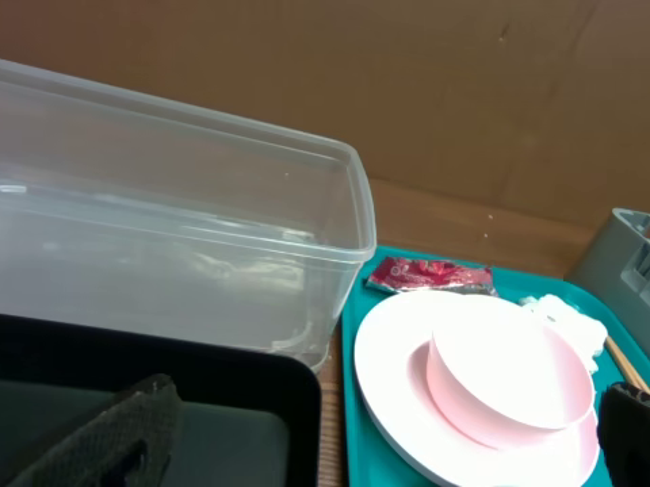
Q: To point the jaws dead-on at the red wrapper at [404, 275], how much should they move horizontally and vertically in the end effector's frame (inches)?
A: The sideways and vertical offset from the gripper's axis to the red wrapper at [404, 275] is 0.5 in to the right and 5.0 in down.
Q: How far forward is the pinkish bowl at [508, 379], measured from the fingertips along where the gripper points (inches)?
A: Close to 7.6 in.
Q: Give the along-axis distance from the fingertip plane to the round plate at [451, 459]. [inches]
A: About 4.4 in, forward only.
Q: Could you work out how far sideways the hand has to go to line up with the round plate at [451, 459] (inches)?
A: 1.5 in to the right, approximately.
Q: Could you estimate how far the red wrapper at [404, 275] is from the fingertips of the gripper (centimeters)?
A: The fingertips are 30.4 cm from the red wrapper at [404, 275].
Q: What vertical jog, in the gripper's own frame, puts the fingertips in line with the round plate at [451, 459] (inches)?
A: The gripper's vertical error to the round plate at [451, 459], expressed in its own frame, is 6.4 in down.
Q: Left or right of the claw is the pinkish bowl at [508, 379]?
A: Should be right.
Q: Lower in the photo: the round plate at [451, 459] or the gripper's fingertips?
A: The round plate at [451, 459] is lower in the photo.
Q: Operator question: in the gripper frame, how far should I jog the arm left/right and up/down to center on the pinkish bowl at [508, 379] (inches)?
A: The sideways and vertical offset from the gripper's axis to the pinkish bowl at [508, 379] is 3.6 in to the right and 6.9 in down.
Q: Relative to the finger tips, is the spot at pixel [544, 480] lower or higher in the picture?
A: The spot at pixel [544, 480] is lower in the picture.
